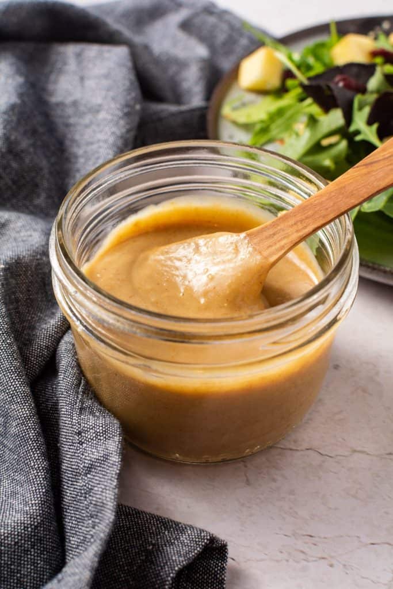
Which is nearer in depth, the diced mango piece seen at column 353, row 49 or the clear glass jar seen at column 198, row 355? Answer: The clear glass jar
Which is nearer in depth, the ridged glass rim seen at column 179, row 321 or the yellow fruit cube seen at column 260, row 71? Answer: The ridged glass rim
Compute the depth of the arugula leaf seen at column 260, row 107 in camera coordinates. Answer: About 43.8cm
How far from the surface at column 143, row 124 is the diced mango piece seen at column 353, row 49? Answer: About 9.5cm
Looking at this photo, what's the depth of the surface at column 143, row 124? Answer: About 43.1cm
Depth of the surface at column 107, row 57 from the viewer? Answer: About 43.1cm
